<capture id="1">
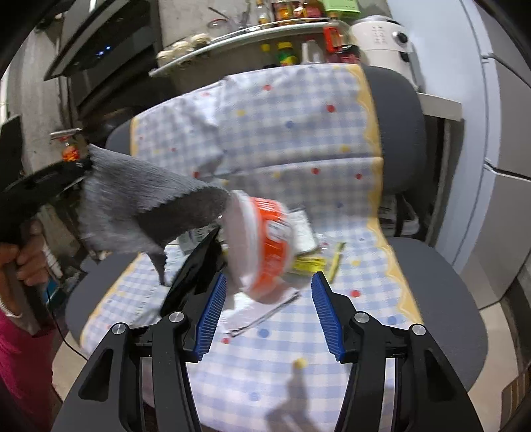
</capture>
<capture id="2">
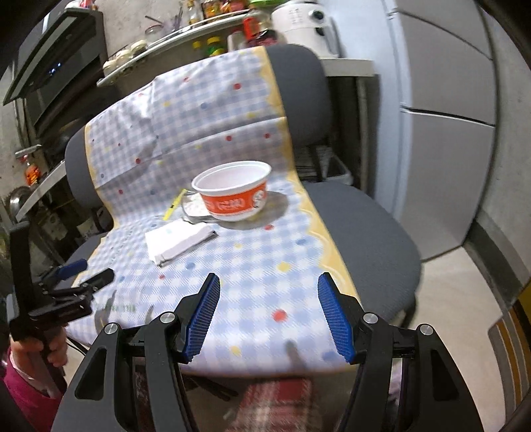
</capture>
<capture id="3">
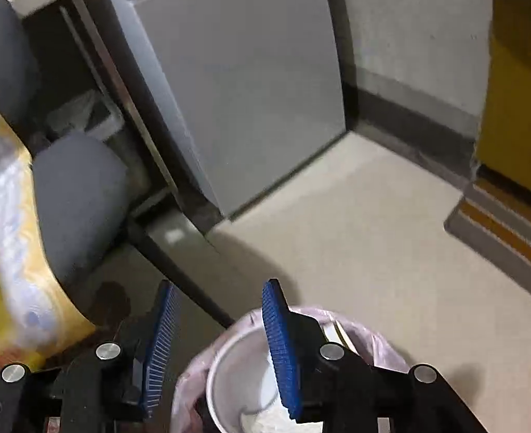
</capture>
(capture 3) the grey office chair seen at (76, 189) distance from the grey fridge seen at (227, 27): 47.4 centimetres
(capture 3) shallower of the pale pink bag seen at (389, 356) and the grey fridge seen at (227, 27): the pale pink bag
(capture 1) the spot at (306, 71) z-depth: 31.8 centimetres
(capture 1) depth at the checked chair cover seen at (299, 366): 19.9 centimetres
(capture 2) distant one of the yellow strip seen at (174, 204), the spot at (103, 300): the yellow strip seen at (174, 204)
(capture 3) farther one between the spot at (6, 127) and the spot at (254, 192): the spot at (254, 192)
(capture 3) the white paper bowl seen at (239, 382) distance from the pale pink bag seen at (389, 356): 16.9 centimetres
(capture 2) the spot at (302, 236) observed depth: 31.5 centimetres
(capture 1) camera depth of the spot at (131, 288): 35.8 centimetres
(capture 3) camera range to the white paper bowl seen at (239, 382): 29.5 centimetres
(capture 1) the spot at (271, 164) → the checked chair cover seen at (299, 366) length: 33.2 centimetres
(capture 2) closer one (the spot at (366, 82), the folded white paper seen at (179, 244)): the folded white paper seen at (179, 244)
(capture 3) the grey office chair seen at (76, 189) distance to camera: 31.9 centimetres
